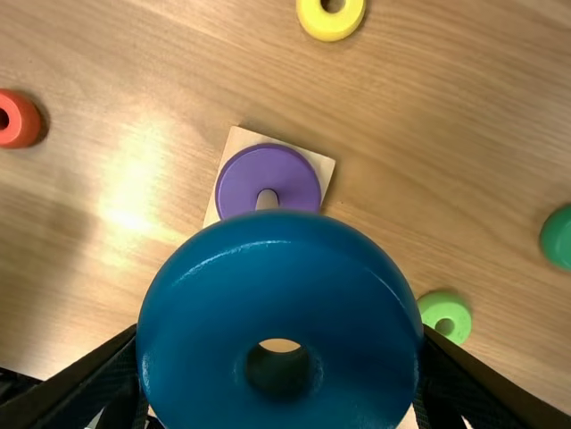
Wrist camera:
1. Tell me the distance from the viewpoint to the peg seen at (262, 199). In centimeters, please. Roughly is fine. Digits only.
23
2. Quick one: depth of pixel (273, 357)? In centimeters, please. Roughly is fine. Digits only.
9
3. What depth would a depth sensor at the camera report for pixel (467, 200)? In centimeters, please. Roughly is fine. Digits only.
29
